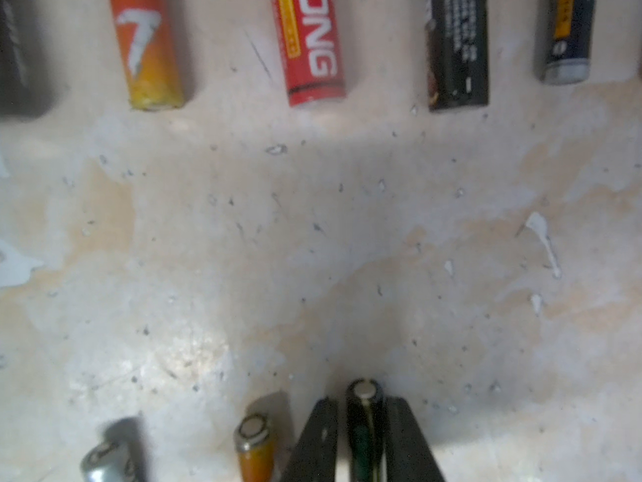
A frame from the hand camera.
depth at the spot at pixel column 174, row 237 (inches): 3.4
the black-green battery @ column 366, row 458 distance to camera (inches): 3.6
Euclidean distance the spot at pixel column 596, row 39 to the black-green battery @ column 366, row 458 (inches): 4.7
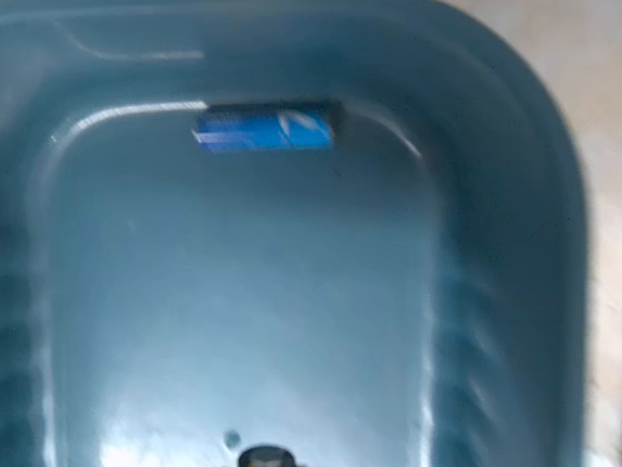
depth at the spot at pixel column 9, row 264 (inches): 6.5
the spot at pixel column 572, row 37 distance to camera (inches): 6.9
Euclidean distance the spot at pixel column 572, row 37 to the spot at pixel column 77, row 196 (inches): 6.5
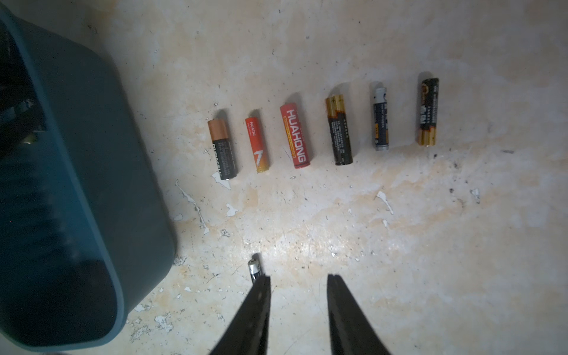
depth at the box @ column 61, row 184 (inches): 8.6
the spot at pixel column 402, row 233 distance to camera (inches): 6.5
Euclidean distance the lone black battery @ column 254, row 268 to the spot at pixel column 286, row 120 (inches): 5.0
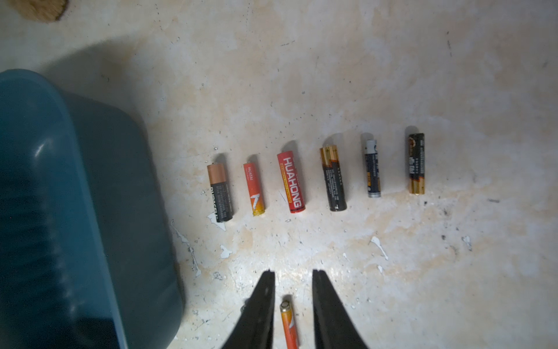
depth at the spot at pixel column 359, row 30 (inches): 6.1
the orange battery @ column 289, row 323 distance to camera (inches): 6.6
Euclidean distance the spot at pixel column 276, row 46 to the orange battery @ column 289, row 323 (inches): 8.7
